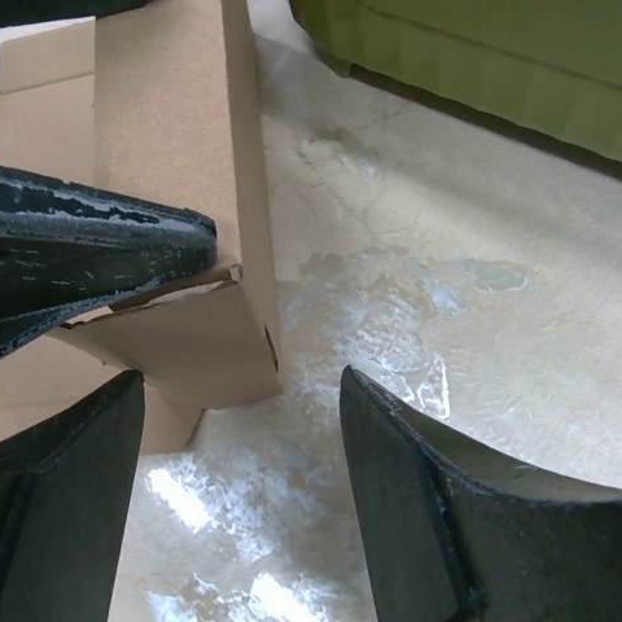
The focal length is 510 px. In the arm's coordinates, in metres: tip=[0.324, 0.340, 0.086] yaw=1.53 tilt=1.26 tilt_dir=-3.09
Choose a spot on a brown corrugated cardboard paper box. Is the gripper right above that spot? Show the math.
Brown corrugated cardboard paper box: pixel (148, 115)
Spot straight below the gripper: (238, 380)
Error right in the picture ≈ -0.001 m
Error up in the picture ≈ 0.041 m
Picture right, in the arm's axes = (cos(yaw), sin(yaw)) = (cos(1.53), sin(1.53)) = (0.041, 0.999)
Picture up, in the arm's axes = (-sin(yaw), cos(yaw)) = (-0.999, 0.041)
Move = error right · picture right + error up · picture up = -0.001 · (0.041, 0.999) + 0.041 · (-0.999, 0.041) = (-0.041, 0.001) m
Goal = tip + move = (0.324, 0.340) + (-0.041, 0.001) = (0.283, 0.341) m
Distance to move = √((-0.041)² + 0.001²) = 0.041 m
Lined up (within 0.02 m)? 0.041 ≥ 0.02, so no
